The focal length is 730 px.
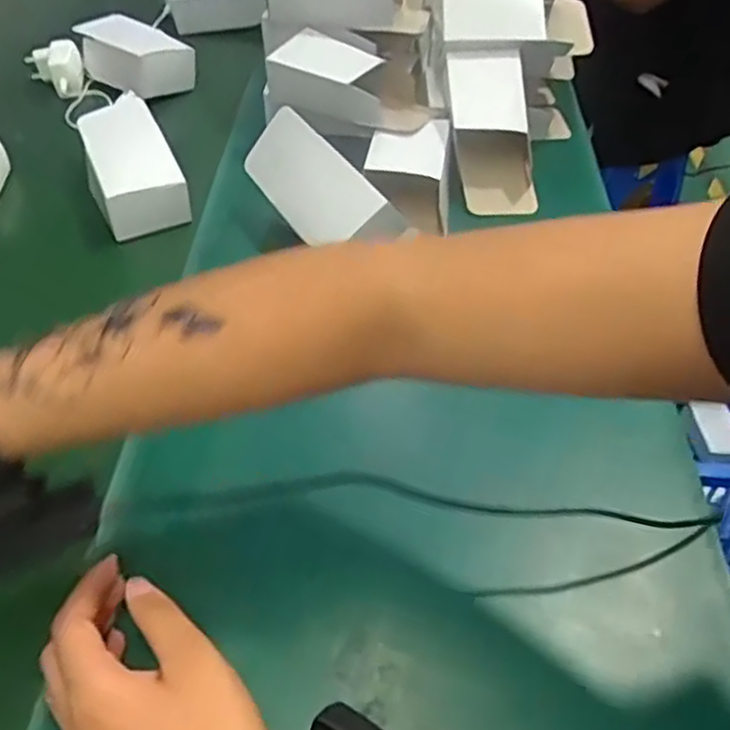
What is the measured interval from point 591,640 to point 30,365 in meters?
0.298

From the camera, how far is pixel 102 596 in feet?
1.140

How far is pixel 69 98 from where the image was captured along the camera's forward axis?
0.737 meters

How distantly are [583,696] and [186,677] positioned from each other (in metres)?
0.191

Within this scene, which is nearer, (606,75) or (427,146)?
(427,146)

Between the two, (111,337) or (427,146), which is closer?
(111,337)

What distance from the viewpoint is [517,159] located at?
0.609 meters

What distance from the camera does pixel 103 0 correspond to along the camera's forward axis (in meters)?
1.008

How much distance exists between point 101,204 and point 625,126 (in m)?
0.862

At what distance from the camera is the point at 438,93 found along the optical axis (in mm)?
665

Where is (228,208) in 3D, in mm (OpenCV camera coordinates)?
(-118, -135, 626)

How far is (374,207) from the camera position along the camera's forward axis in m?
0.513

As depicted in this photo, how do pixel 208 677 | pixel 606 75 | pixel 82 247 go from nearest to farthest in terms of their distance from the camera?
pixel 208 677 < pixel 82 247 < pixel 606 75

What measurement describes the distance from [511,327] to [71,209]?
45.8cm

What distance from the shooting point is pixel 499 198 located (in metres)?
0.621

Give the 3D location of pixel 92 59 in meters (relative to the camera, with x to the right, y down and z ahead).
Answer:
(-0.293, -0.328, 0.773)

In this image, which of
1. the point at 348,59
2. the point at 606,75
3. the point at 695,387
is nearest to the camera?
the point at 695,387

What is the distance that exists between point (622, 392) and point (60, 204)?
512mm

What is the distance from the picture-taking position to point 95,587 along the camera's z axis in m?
0.345

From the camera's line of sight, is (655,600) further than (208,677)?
Yes

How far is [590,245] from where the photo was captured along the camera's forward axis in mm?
268

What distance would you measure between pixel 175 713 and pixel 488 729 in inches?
5.86

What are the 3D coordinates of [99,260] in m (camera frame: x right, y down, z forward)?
(-0.219, -0.087, 0.598)
